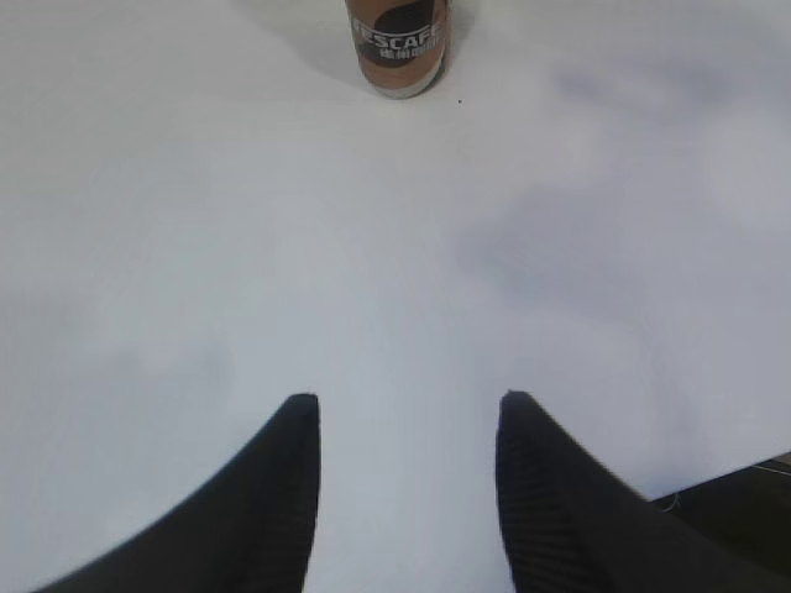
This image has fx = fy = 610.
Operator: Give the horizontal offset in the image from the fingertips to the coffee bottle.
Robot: left: 0.3 cm
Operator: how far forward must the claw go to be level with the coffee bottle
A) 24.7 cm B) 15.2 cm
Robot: A
